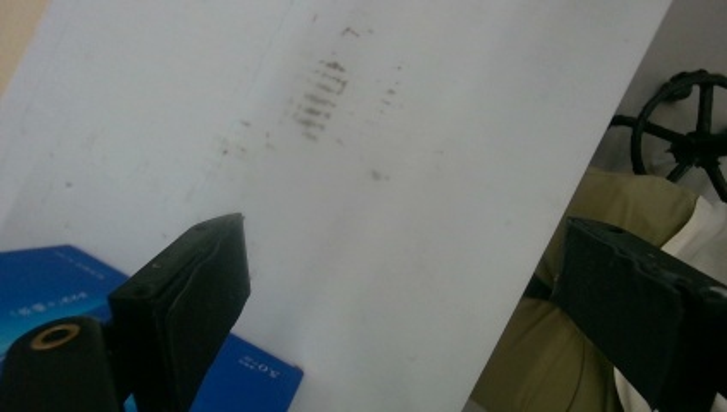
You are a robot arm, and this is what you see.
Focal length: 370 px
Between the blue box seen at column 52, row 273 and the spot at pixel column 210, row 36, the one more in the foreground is the blue box seen at column 52, row 273.
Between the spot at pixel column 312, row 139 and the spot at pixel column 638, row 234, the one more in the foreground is the spot at pixel column 312, row 139.
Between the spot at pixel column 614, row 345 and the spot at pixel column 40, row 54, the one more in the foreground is the spot at pixel column 614, row 345.
